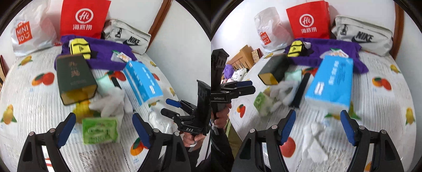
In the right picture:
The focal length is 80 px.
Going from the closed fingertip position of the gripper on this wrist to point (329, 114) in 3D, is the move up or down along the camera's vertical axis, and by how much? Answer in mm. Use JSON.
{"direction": "down", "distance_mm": 20}

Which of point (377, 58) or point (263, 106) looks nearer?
point (263, 106)

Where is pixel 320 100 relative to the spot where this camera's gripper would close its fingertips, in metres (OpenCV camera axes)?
(0.004, -0.018, 0.017)

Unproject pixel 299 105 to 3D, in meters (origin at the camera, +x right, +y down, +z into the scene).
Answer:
(-0.048, 0.041, 0.207)

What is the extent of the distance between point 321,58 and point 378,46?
1.045 ft

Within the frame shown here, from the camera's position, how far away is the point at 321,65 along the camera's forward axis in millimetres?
206

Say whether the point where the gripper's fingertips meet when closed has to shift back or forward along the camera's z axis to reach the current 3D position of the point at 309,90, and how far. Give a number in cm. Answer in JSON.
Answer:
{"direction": "forward", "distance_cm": 3.6}

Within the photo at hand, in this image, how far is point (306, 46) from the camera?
359 mm

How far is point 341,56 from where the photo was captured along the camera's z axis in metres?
0.28

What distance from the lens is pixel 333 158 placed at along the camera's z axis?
12.0 centimetres

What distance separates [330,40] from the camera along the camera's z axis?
1.228 ft

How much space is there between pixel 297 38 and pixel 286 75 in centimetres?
31.0

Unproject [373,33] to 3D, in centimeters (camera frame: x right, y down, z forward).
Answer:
(27.8, -28.5, 25.7)

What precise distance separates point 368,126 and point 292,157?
18.6 cm

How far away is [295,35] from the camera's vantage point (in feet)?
1.39

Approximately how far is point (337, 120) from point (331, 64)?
0.13 metres

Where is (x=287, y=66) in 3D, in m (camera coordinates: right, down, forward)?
(-0.125, -0.096, 0.303)

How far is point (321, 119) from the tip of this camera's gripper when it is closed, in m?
0.06

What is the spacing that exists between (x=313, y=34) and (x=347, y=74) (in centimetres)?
37.9

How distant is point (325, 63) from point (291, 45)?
25.9 centimetres

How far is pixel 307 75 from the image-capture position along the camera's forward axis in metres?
0.27

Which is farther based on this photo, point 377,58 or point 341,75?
point 377,58

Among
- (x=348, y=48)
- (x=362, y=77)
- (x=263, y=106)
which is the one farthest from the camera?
(x=348, y=48)

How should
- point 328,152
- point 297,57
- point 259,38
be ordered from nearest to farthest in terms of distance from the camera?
point 328,152
point 297,57
point 259,38

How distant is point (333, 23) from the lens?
1.184 feet

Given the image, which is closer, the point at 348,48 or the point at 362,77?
the point at 362,77

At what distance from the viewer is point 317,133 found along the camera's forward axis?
15.9cm
